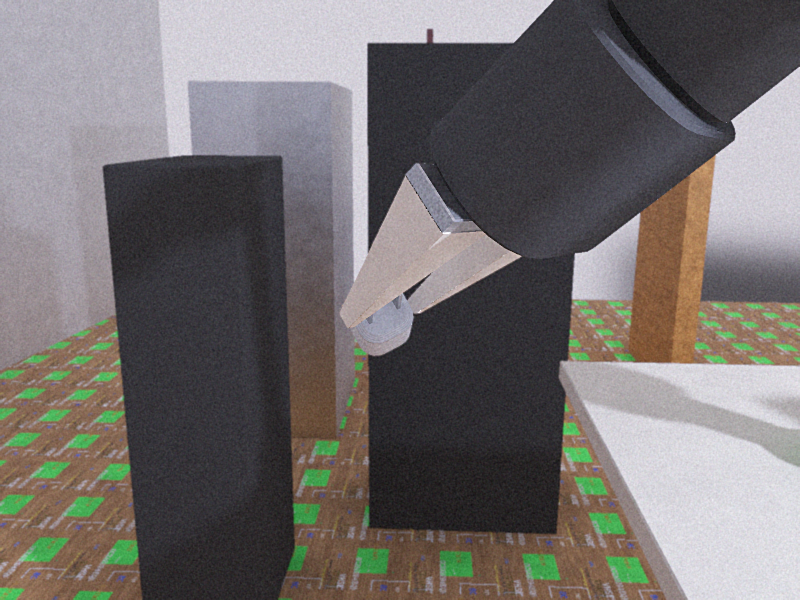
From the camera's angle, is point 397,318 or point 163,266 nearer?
point 397,318

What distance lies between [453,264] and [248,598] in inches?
57.35

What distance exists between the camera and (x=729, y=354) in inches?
147.46

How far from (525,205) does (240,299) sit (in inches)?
48.75

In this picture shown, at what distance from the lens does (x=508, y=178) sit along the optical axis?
0.199 meters

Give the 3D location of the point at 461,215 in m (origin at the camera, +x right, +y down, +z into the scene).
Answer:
(0.018, -0.025, 0.208)

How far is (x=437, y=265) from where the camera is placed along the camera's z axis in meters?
0.240

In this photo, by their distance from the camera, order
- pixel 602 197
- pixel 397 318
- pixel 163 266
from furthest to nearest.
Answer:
pixel 163 266 > pixel 397 318 > pixel 602 197

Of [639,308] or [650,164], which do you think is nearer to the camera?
[650,164]

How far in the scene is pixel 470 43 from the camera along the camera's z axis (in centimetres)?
177.4

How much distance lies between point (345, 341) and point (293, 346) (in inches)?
13.69

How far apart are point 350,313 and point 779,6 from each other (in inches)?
6.39

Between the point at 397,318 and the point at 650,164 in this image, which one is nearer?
the point at 650,164

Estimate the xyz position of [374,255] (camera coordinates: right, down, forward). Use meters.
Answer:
(-0.009, -0.015, 0.240)

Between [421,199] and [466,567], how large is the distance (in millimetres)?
1885

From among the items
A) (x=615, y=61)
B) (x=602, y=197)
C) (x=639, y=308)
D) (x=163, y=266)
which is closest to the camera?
(x=615, y=61)

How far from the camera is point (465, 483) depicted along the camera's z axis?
206.0cm

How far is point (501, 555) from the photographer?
6.512 feet

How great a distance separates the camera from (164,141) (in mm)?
4999

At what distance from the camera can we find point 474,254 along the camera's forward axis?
281mm

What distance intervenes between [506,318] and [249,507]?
84.3 centimetres

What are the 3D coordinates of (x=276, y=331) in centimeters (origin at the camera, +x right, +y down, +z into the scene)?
(-29.7, 7.6, 171.7)

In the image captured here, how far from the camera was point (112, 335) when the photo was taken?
13.150 feet
